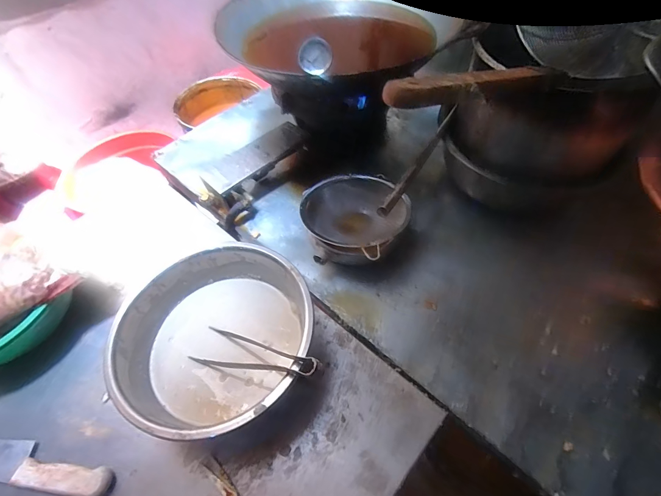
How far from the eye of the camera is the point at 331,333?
0.564 metres

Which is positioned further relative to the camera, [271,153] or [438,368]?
[271,153]

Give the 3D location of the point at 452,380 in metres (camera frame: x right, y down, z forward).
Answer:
(0.184, 0.199, 0.515)

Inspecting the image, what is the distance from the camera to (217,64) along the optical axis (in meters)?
2.078

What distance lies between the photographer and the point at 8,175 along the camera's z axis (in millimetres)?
1382

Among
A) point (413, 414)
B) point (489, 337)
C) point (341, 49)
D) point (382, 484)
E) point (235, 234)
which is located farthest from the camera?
point (341, 49)

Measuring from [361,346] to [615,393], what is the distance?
14.73 inches

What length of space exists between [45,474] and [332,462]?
386 millimetres

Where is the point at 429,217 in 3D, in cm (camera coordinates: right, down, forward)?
(20.3, -6.2, 70.1)

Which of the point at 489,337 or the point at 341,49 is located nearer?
the point at 489,337

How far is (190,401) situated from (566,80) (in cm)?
67.2

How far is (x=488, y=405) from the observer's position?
1.617 feet

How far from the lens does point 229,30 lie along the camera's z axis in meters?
0.776

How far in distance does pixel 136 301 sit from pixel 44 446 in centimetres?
24.4

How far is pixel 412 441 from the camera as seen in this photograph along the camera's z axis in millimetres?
465

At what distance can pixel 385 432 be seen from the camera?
475mm

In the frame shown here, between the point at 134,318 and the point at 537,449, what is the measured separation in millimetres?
590

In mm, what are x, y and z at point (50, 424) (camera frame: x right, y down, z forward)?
(-420, 265, 515)

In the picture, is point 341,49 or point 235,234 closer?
point 235,234

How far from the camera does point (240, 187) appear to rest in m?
0.745

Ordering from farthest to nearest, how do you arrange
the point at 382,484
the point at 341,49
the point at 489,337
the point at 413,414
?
the point at 341,49, the point at 489,337, the point at 413,414, the point at 382,484

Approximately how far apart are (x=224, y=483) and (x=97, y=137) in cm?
185.5

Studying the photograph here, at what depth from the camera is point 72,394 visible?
1.763 feet
